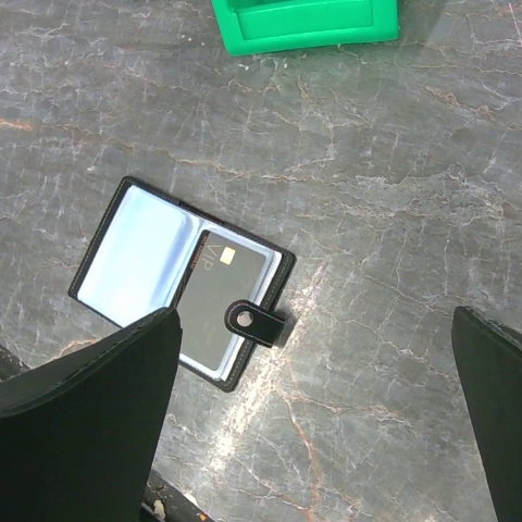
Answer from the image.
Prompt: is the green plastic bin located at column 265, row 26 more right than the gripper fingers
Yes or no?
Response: No

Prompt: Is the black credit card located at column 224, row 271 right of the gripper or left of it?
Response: Left

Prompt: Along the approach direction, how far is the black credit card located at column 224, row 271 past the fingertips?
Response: 4.7 inches

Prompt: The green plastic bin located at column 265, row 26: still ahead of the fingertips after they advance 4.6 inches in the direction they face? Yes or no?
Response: Yes

